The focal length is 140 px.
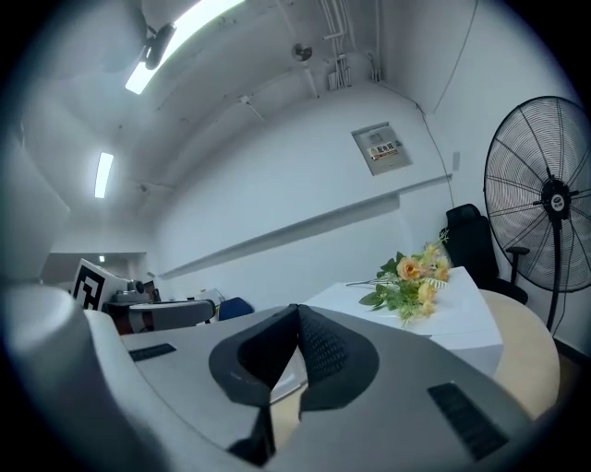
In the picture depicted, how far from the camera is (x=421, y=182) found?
3.317 ft

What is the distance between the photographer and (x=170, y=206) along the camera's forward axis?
2234 millimetres

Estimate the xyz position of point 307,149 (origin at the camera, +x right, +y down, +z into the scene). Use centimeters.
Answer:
(10.0, -97.0, 137.1)

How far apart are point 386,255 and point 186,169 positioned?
10.566 ft

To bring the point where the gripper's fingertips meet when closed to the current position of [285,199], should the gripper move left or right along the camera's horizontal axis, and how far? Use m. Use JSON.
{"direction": "left", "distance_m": 0.121}

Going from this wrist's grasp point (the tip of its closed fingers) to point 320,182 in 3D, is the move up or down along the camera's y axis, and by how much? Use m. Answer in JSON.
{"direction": "up", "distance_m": 0.604}

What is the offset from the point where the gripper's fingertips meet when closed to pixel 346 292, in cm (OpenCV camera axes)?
(16.7, 12.7, 31.9)

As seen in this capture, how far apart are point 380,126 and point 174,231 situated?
3631 mm

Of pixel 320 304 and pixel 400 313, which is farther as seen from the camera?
pixel 320 304

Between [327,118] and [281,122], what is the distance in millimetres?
597

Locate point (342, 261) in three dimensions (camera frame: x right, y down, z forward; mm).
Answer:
(449, 237, 1366)

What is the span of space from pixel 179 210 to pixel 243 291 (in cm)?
194.1

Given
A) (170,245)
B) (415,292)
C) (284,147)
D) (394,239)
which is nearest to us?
(415,292)

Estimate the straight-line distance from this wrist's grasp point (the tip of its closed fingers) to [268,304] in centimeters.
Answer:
174.7

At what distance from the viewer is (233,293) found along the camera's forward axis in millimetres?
1811

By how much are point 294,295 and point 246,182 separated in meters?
1.492

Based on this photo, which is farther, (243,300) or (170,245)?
(170,245)

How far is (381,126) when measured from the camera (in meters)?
1.134

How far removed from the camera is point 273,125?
4.967ft

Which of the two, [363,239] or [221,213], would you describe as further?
[221,213]

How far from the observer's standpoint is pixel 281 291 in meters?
1.572

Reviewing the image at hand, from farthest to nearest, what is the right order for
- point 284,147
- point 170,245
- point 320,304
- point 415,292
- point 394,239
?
point 170,245 > point 284,147 > point 394,239 > point 320,304 > point 415,292

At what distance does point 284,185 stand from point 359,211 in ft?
2.719

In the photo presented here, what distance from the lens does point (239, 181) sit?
1.644 meters

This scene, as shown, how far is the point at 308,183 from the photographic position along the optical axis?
1360 mm

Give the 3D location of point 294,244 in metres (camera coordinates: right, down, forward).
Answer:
(-0.042, 0.075, 1.530)

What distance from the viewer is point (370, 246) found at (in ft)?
4.201
